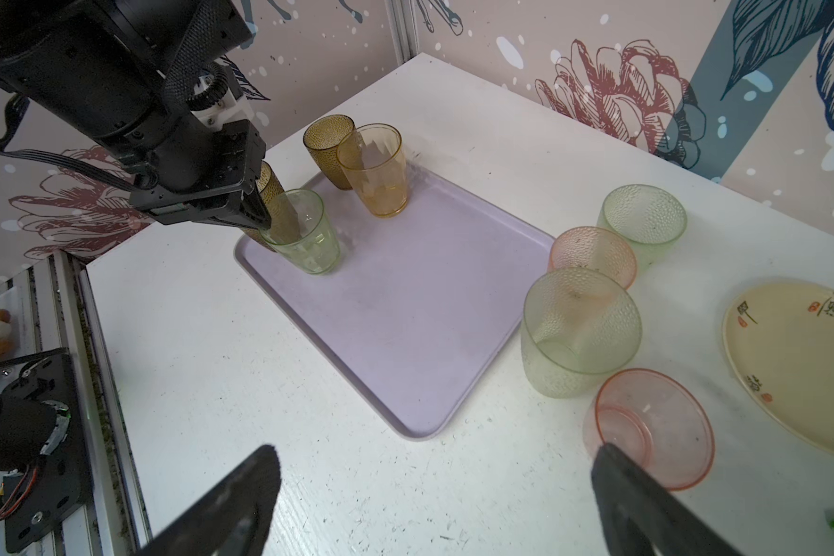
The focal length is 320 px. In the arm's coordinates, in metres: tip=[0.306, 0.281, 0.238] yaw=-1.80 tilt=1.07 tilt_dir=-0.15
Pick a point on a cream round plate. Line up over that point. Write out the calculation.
Cream round plate: pixel (807, 342)
Spot straight below the gripper: (469, 489)
Gap right in the image ~ 0.326 m
Gap up in the image ~ 0.105 m
Image right, in the arm's axes = (cos(yaw), sin(yaw)) = (cos(-1.80), sin(-1.80)) = (-0.227, -0.974)
Image up, in the arm's axes = (-sin(yaw), cos(yaw)) = (0.974, -0.227)
Move = gap right * image right + gap up * image up = 0.326 * (-0.227, -0.974) + 0.105 * (0.974, -0.227) = (0.028, -0.341) m
Target = tip + move = (0.306, 0.281) + (0.028, -0.341) = (0.334, -0.060) m
Length of the move = sqrt(0.028**2 + (-0.341)**2) = 0.342 m
Lined up to begin with (within 0.02 m)? 0.342 >= 0.02, so no
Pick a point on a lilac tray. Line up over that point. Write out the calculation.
Lilac tray: pixel (412, 314)
Spot straight below the gripper: (469, 489)
Gap right in the image ~ -0.055 m
Gap up in the image ~ 0.162 m
Image right, in the arm's axes = (cos(yaw), sin(yaw)) = (cos(-1.80), sin(-1.80)) = (-0.227, -0.974)
Image up, in the arm's axes = (-sin(yaw), cos(yaw)) = (0.974, -0.227)
Move = gap right * image right + gap up * image up = -0.055 * (-0.227, -0.974) + 0.162 * (0.974, -0.227) = (0.170, 0.017) m
Target = tip + move = (0.306, 0.281) + (0.170, 0.017) = (0.476, 0.298) m
Length of the move = sqrt(0.170**2 + 0.017**2) = 0.171 m
Lined up to begin with (within 0.02 m)? 0.171 >= 0.02, so no
